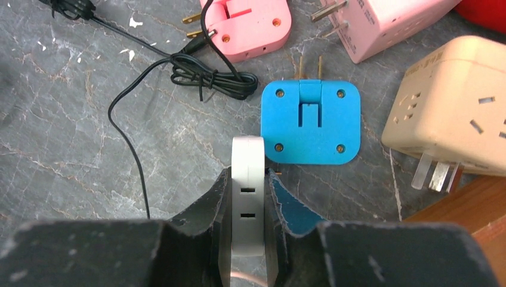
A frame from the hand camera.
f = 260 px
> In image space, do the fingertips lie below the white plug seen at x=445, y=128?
yes
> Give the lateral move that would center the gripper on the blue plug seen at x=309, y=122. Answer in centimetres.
3.9 centimetres right
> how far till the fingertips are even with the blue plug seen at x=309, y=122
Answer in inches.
1.4 inches
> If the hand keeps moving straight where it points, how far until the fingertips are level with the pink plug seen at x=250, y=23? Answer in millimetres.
91 millimetres
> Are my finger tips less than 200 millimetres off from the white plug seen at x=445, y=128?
yes
